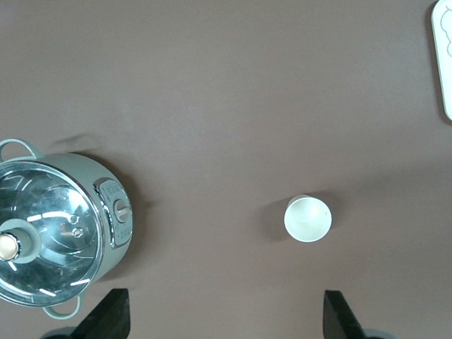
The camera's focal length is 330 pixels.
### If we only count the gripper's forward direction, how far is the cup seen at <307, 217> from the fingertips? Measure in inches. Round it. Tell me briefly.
15 inches or so.

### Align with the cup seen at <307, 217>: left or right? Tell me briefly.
Going by the photo, right.

